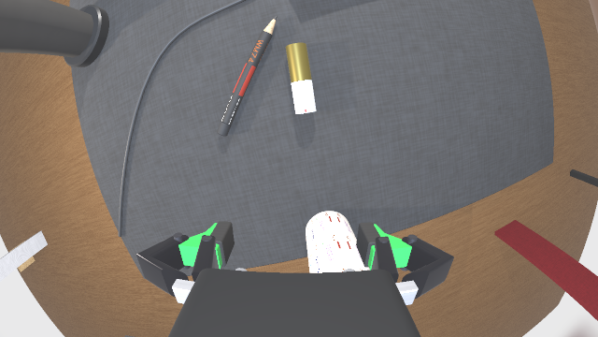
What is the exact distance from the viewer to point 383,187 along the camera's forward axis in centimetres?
26.6

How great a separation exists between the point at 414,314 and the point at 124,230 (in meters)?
2.067

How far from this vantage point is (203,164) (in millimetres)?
253

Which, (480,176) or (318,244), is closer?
(318,244)

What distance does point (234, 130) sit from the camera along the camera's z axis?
0.245 metres

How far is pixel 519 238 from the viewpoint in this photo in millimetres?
1169

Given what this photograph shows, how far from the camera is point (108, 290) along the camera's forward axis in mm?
1425

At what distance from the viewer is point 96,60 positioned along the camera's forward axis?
0.212 meters

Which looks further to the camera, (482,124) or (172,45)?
(482,124)

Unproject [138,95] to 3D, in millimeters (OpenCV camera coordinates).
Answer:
(-192, -88, 229)

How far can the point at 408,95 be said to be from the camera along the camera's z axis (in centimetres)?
24.0

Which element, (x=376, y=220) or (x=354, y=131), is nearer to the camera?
(x=354, y=131)

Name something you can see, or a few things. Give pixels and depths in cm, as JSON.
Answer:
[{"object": "battery", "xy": [301, 78], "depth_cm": 21.4}, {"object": "marker", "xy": [246, 79], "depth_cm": 22.1}]

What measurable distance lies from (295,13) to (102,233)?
6.250ft

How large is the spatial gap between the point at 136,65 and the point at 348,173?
0.934 feet

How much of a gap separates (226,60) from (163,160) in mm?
137

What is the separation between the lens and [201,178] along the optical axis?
25.7 cm

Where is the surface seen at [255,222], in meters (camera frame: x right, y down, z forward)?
(-0.051, 0.064, 0.272)
